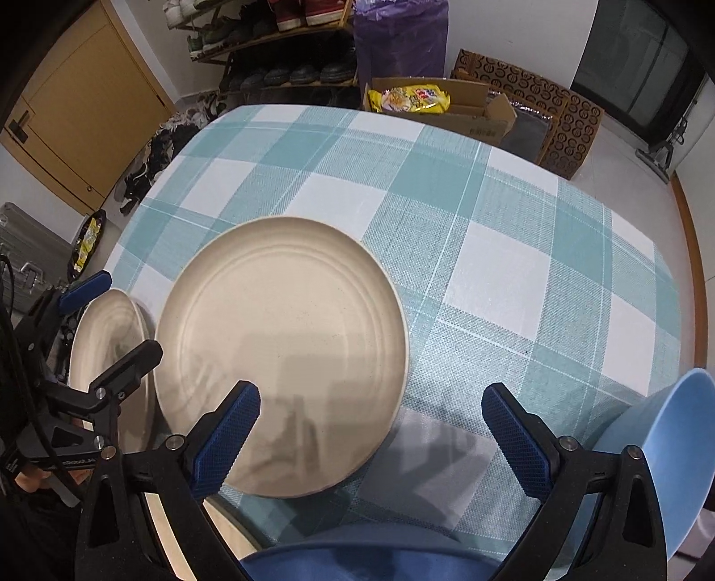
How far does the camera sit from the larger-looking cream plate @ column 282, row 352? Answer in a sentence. Relative to the camera, the larger-looking cream plate @ column 282, row 352 sits at a depth of 0.188 m.
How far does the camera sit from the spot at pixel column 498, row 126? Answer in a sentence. Relative to the camera, the spot at pixel column 498, row 126 sits at a depth of 0.450 m.
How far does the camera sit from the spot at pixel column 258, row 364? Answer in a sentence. Relative to the camera, the spot at pixel column 258, row 364 sits at a depth of 0.187 m.
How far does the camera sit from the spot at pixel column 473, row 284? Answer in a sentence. Relative to the camera, the spot at pixel column 473, row 284 sits at a depth of 0.189 m.
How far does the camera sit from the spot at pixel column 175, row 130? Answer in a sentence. Relative to the camera, the spot at pixel column 175, row 130 sits at a depth of 0.860 m.
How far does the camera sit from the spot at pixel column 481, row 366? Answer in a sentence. Relative to the camera, the spot at pixel column 481, row 366 sits at a depth of 0.173 m.
